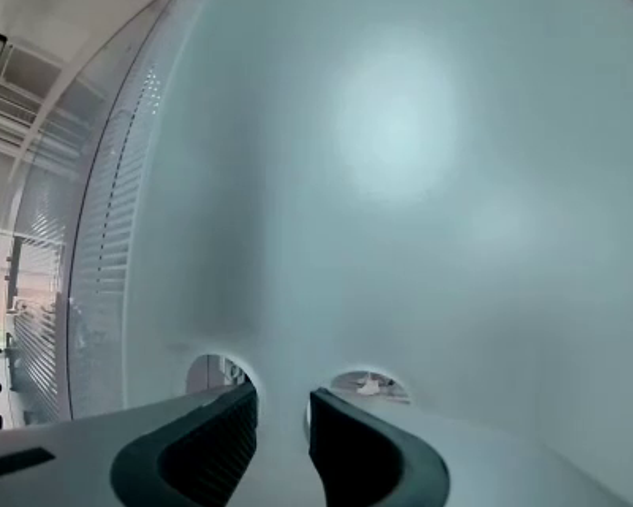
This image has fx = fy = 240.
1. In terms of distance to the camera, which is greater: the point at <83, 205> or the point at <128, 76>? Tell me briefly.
Looks like the point at <128, 76>.
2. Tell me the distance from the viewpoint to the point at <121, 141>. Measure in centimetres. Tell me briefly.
Roughly 38.5 centimeters from the viewpoint.
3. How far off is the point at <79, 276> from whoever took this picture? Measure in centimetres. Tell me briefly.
Around 35.2 centimeters.
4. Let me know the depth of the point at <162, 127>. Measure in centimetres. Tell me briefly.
Somewhere near 33.3 centimeters.
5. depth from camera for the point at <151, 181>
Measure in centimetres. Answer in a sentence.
It's 31.0 centimeters away.
